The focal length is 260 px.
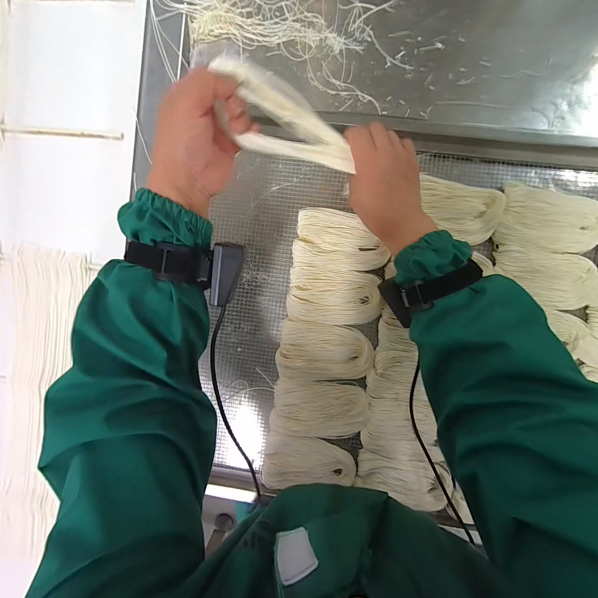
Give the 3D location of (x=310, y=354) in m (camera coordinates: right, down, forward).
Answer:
(0.017, 0.086, 0.404)

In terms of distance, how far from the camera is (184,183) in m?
0.248

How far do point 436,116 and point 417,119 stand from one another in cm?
2.6

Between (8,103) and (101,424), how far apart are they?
0.551 metres

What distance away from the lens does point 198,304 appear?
0.929ft

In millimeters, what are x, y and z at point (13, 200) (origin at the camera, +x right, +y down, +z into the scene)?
(-445, -153, 409)

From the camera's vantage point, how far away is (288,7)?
15.57 inches

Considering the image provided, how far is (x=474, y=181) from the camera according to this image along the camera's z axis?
1.256 feet

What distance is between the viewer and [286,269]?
418mm

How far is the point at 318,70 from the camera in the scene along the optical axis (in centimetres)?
39.7

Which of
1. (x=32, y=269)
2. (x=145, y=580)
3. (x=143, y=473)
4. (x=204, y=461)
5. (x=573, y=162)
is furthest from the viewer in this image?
(x=32, y=269)

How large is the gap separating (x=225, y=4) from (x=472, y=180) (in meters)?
0.458

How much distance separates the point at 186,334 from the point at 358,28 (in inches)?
19.57

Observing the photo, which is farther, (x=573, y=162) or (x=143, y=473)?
(x=573, y=162)

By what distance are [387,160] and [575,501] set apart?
1.064 ft

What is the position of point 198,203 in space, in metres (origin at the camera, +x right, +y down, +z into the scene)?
(-0.104, -0.098, 0.271)

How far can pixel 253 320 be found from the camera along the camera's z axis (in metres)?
0.424

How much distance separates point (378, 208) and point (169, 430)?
31.8cm

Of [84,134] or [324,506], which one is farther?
[84,134]

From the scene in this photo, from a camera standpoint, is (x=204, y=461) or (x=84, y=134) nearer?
(x=204, y=461)

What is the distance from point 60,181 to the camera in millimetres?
404

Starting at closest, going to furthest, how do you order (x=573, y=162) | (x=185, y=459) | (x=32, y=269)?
1. (x=185, y=459)
2. (x=573, y=162)
3. (x=32, y=269)

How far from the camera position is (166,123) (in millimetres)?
231
